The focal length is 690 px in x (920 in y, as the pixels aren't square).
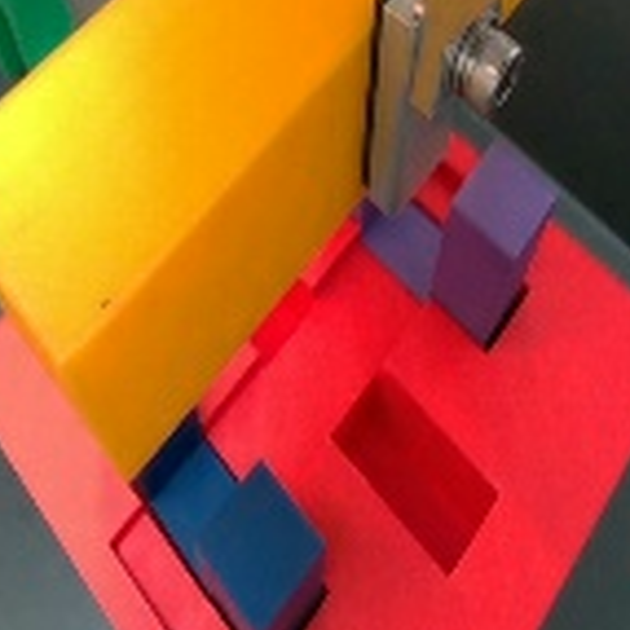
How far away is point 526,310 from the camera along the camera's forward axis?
0.311 m

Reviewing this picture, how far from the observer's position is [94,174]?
0.105m

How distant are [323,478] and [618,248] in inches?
8.22

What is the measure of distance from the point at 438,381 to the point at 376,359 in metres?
0.029

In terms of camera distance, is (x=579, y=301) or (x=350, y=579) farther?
(x=579, y=301)

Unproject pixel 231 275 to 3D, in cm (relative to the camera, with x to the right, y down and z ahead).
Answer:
(-1.5, -0.5, 12.1)

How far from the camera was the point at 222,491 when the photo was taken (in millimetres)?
289

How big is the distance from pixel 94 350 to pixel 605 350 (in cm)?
25.9

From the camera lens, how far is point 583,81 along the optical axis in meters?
0.355

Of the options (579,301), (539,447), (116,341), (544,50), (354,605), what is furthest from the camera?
(544,50)

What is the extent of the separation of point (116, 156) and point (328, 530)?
19.2 centimetres

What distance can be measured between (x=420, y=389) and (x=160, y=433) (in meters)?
0.181

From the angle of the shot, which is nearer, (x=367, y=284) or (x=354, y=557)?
(x=354, y=557)

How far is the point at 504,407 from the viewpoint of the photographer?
0.296 m

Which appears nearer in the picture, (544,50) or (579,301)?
(579,301)

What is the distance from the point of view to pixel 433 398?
29.6 cm

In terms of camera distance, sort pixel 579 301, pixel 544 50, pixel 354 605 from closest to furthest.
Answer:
pixel 354 605 → pixel 579 301 → pixel 544 50

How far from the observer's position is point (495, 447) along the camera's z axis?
0.949ft

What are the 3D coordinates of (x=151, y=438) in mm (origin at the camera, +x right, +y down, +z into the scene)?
(-31, 17, 129)

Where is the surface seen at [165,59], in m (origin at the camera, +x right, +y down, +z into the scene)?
(-0.026, -0.033, 0.114)

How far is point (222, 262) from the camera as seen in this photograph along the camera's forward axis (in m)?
0.115

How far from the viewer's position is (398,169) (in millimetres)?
134

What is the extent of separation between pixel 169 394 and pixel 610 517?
0.274 metres
